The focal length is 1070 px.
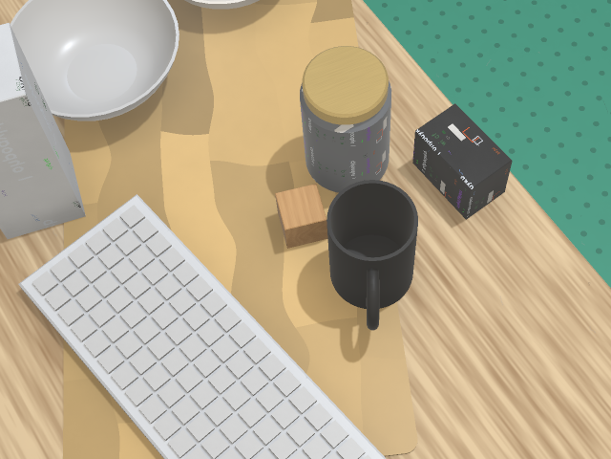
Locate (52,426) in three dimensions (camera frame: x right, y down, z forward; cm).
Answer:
(-20.9, 16.2, 88.3)

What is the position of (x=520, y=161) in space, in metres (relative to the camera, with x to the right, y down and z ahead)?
(0.351, -0.111, 1.745)

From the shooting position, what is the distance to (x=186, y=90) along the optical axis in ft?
3.366

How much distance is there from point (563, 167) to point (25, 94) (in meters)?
1.130

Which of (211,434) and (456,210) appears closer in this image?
(211,434)

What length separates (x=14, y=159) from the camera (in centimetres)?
86.0

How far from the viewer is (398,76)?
1.024 meters

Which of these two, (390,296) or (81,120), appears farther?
(81,120)

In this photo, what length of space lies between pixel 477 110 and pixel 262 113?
855 millimetres

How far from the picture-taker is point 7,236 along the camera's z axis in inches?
37.67

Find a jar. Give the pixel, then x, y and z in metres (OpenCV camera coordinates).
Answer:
(346, 117), at (0.032, -0.089, 0.855)

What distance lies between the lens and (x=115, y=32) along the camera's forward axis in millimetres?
1053

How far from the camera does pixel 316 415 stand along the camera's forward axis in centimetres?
85.7

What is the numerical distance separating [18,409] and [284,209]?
27.8cm

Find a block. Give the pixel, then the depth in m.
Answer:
(302, 215), 0.916 m

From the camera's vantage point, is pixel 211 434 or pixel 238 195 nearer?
pixel 211 434

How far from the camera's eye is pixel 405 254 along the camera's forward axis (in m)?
0.843

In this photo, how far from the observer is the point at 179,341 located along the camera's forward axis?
89.1 cm

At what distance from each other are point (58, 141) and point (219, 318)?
8.26 inches
